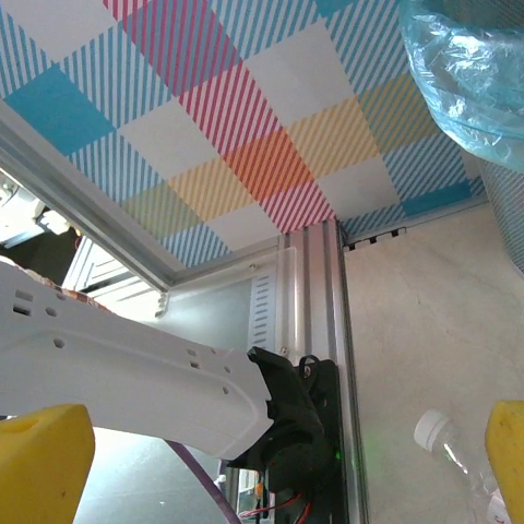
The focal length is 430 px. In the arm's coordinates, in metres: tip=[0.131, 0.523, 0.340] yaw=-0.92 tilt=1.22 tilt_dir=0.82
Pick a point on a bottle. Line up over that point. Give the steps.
Bottle: pixel (436, 433)
Spot straight below the gripper: below the image
Offset right in the image ~ -0.002 m
Offset up in the image ~ 0.088 m
Image right, in the arm's axes = (cos(yaw), sin(yaw)) = (cos(-0.92), sin(-0.92)) = (0.606, -0.796)
Image up, in the arm's axes = (-sin(yaw), cos(yaw)) = (0.796, 0.606)
Move = offset right * image right + offset up * image up = -0.002 * (0.606, -0.796) + 0.088 * (0.796, 0.606) = (0.069, 0.055) m
Target = tip + move = (0.131, 0.523) + (0.069, 0.055) = (0.200, 0.578) m
Distance to move = sqrt(0.069**2 + 0.055**2) = 0.088 m
Already lined up (within 0.02 m)? 0.088 >= 0.02, so no
